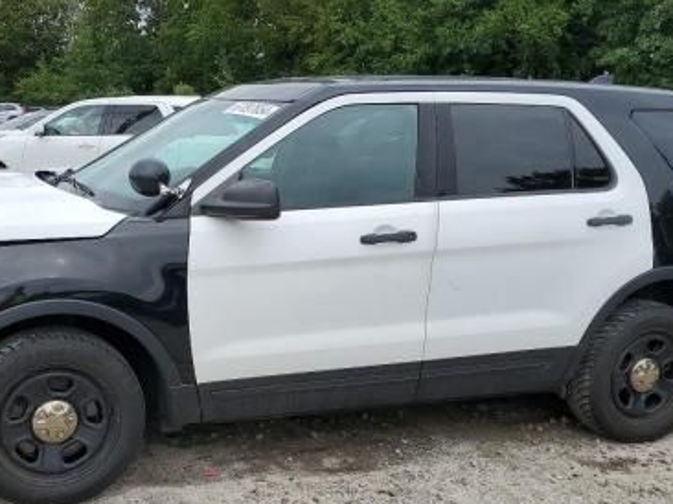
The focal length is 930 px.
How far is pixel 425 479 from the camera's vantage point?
4.31m

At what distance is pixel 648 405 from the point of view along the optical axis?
4949 mm

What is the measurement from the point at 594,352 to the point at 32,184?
289cm

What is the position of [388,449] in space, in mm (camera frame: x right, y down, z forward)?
(261, 985, 4629)

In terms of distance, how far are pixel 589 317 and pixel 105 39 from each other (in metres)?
45.4

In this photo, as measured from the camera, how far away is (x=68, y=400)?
3741 millimetres

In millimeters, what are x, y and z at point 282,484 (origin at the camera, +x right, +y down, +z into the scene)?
(-243, 1049, 4144)

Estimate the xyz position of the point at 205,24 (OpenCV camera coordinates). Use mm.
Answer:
(-5765, -9875, 41141)

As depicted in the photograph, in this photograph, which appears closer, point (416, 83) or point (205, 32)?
point (416, 83)

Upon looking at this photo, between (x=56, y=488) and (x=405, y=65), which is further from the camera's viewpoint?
(x=405, y=65)

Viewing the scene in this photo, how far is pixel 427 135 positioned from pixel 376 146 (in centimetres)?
27

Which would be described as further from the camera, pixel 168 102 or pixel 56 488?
pixel 168 102

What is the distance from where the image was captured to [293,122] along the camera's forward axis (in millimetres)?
4105

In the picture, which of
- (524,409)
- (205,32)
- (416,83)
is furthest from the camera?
(205,32)

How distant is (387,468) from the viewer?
4.40 meters

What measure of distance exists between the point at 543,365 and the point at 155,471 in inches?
76.6

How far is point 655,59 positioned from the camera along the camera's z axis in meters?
28.7

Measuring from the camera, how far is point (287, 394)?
412cm

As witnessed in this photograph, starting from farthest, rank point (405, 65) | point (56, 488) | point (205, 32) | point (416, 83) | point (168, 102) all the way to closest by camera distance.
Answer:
point (205, 32) → point (405, 65) → point (168, 102) → point (416, 83) → point (56, 488)

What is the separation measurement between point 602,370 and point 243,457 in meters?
1.84

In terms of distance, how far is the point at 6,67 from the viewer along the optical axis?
2282 inches

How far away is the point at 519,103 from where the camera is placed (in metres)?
4.63

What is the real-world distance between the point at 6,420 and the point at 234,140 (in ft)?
5.03
